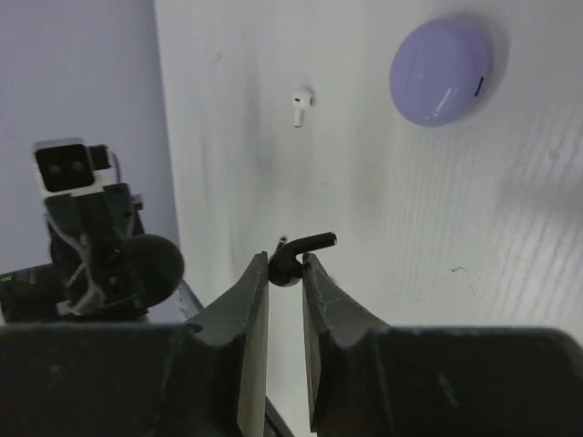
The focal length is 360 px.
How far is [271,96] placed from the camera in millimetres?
329

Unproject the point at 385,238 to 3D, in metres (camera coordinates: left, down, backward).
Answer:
(-0.063, 0.013, -0.238)

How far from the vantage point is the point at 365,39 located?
0.221 m

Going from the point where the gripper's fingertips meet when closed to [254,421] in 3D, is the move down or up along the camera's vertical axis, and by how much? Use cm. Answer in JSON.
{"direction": "down", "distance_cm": 2.8}

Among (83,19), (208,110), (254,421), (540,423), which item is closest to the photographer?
(540,423)

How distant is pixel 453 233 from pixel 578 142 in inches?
2.81

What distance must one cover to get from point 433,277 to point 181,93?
0.482 m

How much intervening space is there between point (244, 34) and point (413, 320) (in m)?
0.303

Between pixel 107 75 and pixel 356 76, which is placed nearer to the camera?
pixel 356 76

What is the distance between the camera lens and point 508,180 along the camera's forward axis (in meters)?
0.164

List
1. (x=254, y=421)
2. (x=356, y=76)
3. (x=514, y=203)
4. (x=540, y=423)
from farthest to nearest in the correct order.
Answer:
(x=356, y=76) > (x=514, y=203) > (x=254, y=421) > (x=540, y=423)

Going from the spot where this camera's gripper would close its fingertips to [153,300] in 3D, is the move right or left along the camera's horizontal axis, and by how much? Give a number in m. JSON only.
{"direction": "left", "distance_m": 0.079}

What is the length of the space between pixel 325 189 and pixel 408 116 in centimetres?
11.0

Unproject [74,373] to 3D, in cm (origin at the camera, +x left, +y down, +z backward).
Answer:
(2.0, 1.4, -3.2)

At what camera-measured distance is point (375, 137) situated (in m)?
0.229

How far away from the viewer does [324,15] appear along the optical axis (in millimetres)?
248

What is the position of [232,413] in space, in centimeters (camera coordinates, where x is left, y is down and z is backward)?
(1.0, 3.3, -6.0)

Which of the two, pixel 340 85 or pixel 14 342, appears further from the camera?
pixel 340 85

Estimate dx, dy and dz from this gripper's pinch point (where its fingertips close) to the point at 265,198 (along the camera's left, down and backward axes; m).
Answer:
(0.026, -0.040, -0.226)

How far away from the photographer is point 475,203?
0.589ft

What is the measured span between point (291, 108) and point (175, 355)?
11.47 inches

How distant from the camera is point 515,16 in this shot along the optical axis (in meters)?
0.149

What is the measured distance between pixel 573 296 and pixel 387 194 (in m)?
0.110

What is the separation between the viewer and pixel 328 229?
29.1 cm

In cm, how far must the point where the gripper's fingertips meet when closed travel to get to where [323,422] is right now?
7.9

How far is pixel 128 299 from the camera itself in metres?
0.213
